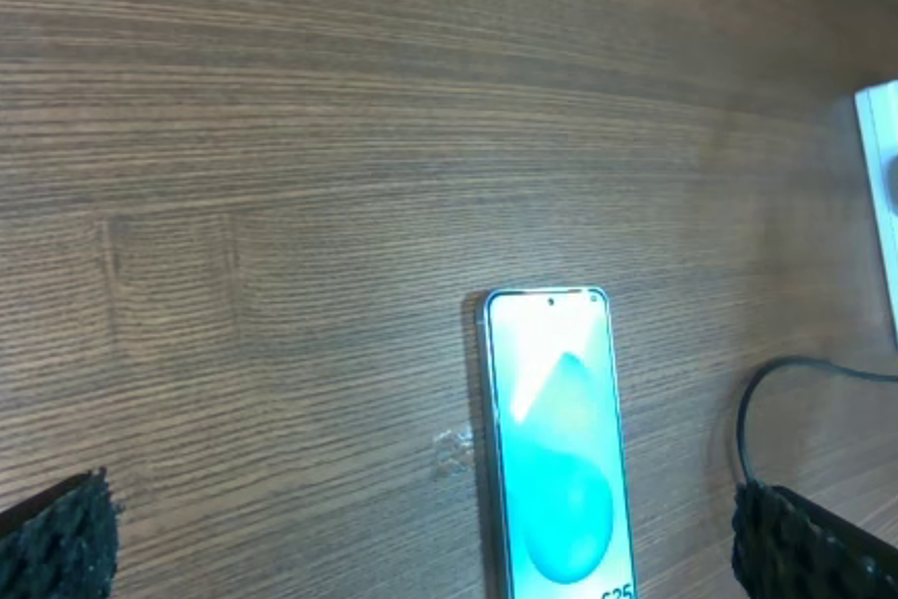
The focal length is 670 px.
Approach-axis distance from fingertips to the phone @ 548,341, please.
Roughly 0.167 meters.
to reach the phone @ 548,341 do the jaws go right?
Yes.
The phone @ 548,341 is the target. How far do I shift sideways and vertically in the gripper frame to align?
Right 0.046 meters; down 0.073 meters.
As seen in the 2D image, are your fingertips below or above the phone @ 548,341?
Below.
